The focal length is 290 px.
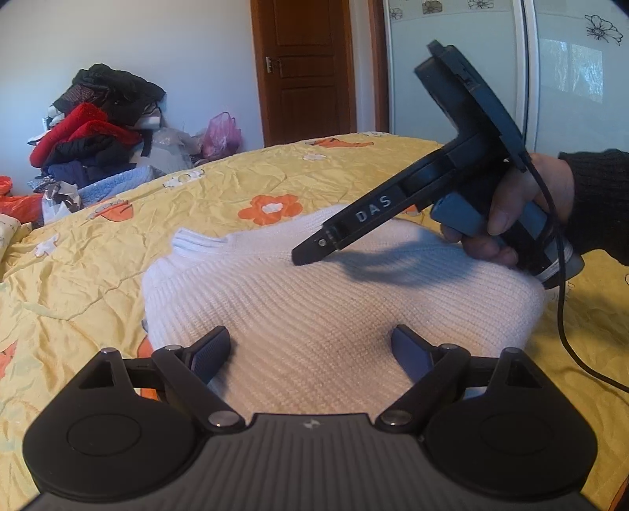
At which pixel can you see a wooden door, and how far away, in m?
[306, 70], 2.141 m

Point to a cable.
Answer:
(561, 306)

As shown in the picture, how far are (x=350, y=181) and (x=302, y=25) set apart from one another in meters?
2.324

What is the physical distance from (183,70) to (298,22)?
3.382 feet

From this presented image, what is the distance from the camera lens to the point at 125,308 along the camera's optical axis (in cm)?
25.1

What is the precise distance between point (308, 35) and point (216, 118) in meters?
1.128

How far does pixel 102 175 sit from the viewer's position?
3.964 ft

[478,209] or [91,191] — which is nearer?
[478,209]

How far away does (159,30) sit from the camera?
146.4 centimetres

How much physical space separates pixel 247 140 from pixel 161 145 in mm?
868

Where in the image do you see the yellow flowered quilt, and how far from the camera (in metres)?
(98, 243), 0.373 metres

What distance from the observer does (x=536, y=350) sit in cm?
17.9

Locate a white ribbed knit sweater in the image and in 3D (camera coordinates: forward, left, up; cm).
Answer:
(314, 302), at (15.7, -0.2, -2.2)

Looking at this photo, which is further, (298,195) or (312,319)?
(298,195)

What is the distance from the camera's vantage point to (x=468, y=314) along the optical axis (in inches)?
5.62

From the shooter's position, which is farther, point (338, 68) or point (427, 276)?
point (338, 68)

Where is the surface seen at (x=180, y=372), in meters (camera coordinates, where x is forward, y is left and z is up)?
(0.079, 0.040, -0.034)

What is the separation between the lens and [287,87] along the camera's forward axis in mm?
2153

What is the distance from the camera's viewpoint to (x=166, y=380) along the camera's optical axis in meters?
0.074

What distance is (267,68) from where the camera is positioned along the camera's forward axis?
199.6 cm

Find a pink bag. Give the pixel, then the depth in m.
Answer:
(222,133), 1.868 m

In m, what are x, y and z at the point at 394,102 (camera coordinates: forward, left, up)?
(1.359, -0.445, 0.844)
